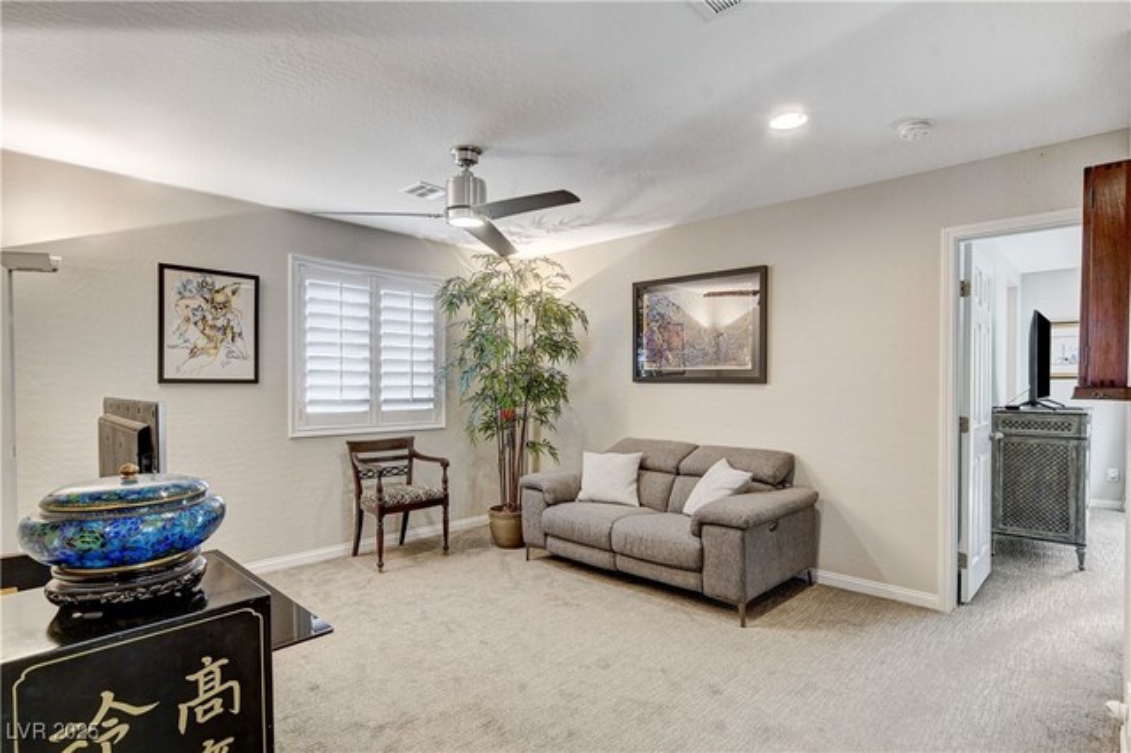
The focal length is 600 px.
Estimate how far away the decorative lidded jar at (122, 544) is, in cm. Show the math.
Opposite edges: (20, 546), (226, 504)
Physical span: about 34.6 cm
Apparent span = sqrt((226 - 20)^2 + (546 - 504)^2) = 210 px
Depth = focal length * physical span / apparent span = 600 * 34.6 / 210 = 98.9 cm
